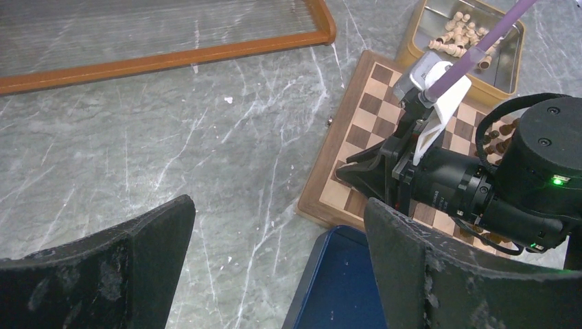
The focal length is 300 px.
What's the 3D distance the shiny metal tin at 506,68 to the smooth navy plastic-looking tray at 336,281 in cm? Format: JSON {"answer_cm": 47.0}
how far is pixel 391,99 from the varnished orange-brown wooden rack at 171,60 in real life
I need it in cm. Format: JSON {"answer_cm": 32.8}
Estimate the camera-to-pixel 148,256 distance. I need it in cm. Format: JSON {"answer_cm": 10.1}
